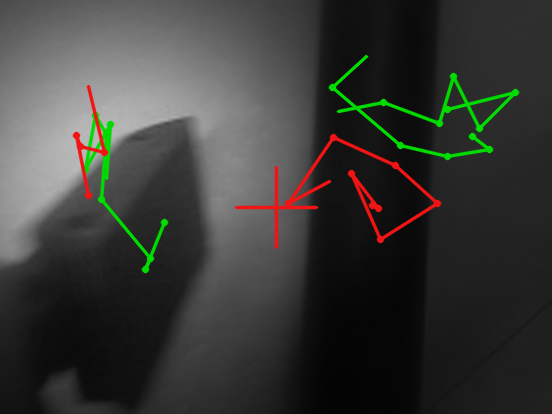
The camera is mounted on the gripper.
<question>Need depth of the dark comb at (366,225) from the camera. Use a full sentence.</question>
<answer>The dark comb at (366,225) lies at roughly 3.1 in from the camera.</answer>
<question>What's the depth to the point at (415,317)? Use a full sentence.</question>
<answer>Relative to the camera, the point at (415,317) sits at a depth of 3.1 in.</answer>
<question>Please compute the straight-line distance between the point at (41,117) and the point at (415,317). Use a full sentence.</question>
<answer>Measured in 3D, the distance from the point at (41,117) to the point at (415,317) is 2.9 in.</answer>
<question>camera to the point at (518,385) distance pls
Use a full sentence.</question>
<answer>The estimated depth of the point at (518,385) from the camera is 3.8 in.</answer>
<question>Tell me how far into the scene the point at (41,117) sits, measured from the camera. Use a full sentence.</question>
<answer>In camera coordinates, the point at (41,117) has a depth of 4.3 in.</answer>
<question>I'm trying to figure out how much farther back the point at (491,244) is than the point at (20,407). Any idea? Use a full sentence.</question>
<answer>The depth offset of the point at (491,244) relative to the point at (20,407) is 1.8 in.</answer>
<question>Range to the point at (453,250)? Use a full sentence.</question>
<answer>The image puts the point at (453,250) at a depth of 3.9 in.</answer>
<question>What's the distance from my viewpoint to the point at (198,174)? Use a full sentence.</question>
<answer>The point at (198,174) appears at a camera distance of 3.8 in.</answer>
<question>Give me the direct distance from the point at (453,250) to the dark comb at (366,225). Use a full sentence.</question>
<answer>The distance of the point at (453,250) from the dark comb at (366,225) is about 1.1 in.</answer>
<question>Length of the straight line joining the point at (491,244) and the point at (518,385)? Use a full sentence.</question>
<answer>The real-world distance between the point at (491,244) and the point at (518,385) is approximately 1.0 in.</answer>
